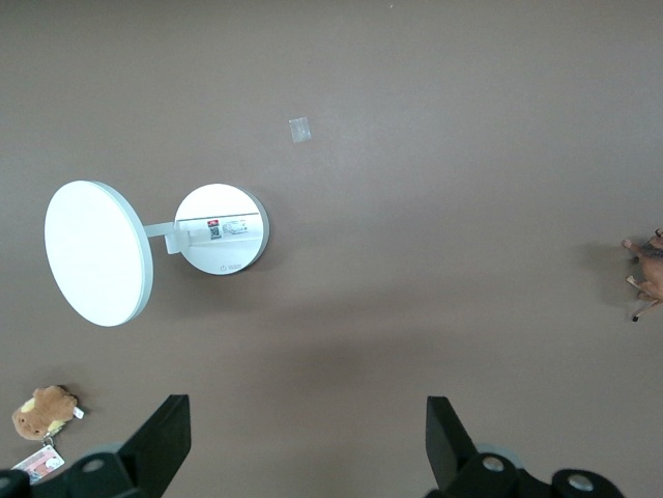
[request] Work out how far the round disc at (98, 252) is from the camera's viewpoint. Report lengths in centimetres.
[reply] 31.2
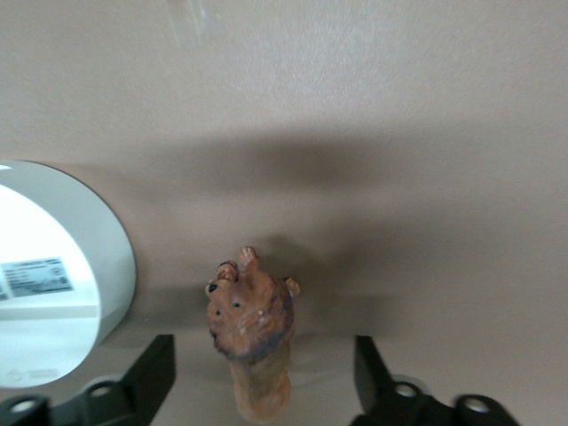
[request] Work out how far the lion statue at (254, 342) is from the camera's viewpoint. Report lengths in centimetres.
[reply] 12.0
